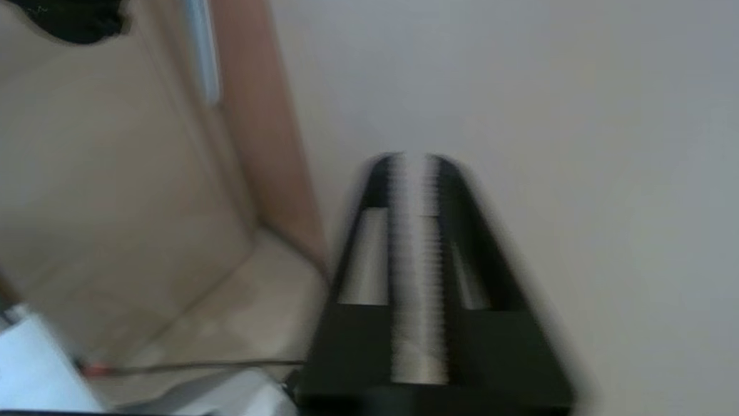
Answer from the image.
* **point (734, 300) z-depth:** 40.3 centimeters
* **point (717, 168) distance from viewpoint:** 33.6 centimeters
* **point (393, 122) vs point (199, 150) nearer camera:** Point (393, 122)
